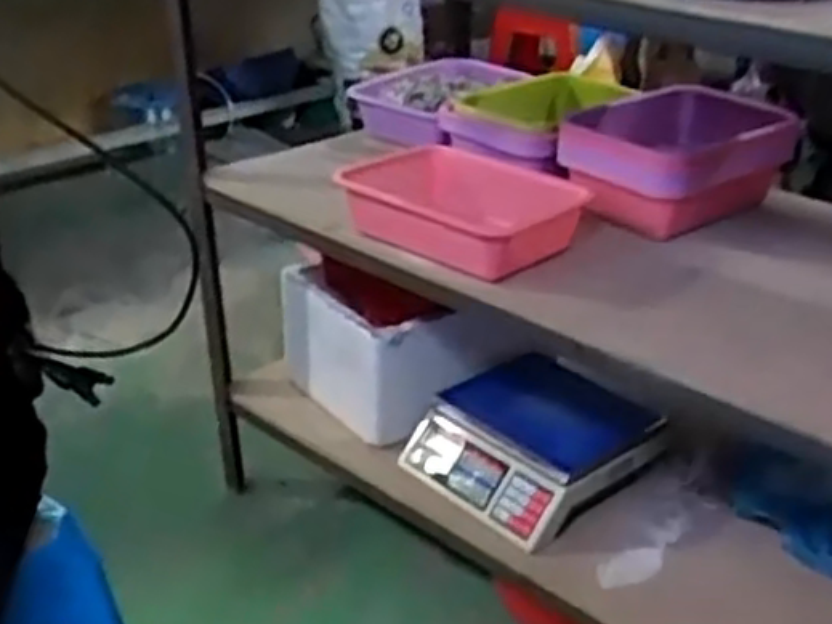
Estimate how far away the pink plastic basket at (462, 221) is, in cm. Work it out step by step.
Edge pixels: (334, 175), (570, 243)
Physical size: about 30.3 cm
Size in pixels = sqrt((570 - 334)^2 + (243 - 175)^2) = 246 px
Focal length: about 1040 px
Distance = focal length * physical size / size in pixels = 1040 * 30.3 / 246 = 128.1 cm
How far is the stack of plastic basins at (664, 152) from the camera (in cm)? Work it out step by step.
Edge pixels: (573, 182), (797, 117)
Physical size: about 29.5 cm
Size in pixels = sqrt((797 - 573)^2 + (182 - 117)^2) = 233 px
Distance = focal length * physical size / size in pixels = 1040 * 29.5 / 233 = 131.7 cm
